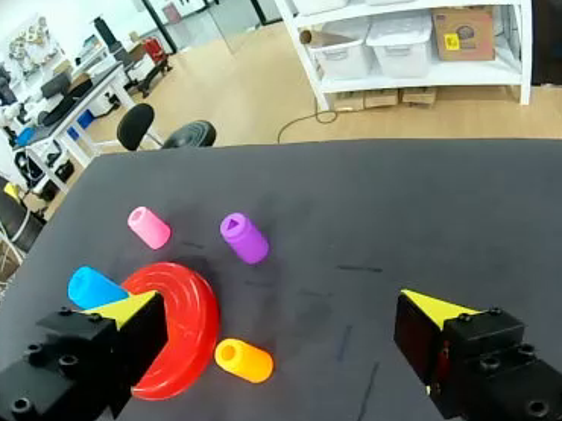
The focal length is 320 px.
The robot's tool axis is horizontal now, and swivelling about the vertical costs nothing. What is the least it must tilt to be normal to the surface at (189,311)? 88°.
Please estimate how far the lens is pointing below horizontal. 44°.
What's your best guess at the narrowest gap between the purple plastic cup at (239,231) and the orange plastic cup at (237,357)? 10.6cm.
